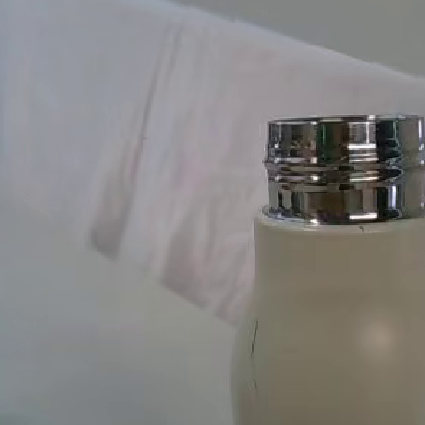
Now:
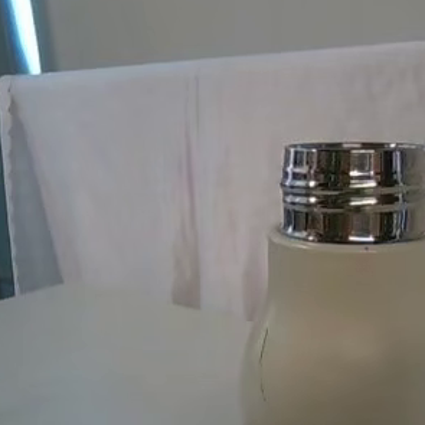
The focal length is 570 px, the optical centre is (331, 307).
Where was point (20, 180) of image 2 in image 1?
out of view
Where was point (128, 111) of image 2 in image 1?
[96, 30]
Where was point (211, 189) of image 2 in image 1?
[163, 141]
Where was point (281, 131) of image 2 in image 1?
[253, 110]
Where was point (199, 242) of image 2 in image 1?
[135, 190]
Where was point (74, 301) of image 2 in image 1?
out of view
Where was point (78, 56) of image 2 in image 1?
out of view
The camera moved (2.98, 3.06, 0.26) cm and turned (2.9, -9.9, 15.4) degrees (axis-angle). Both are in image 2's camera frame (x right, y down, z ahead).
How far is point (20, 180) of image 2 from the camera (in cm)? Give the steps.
In image 1: out of view, so can't triangulate
Depth ≈ 95.2 cm
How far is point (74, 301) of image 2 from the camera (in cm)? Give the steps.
In image 1: out of view, so can't triangulate
Depth ≈ 81.9 cm
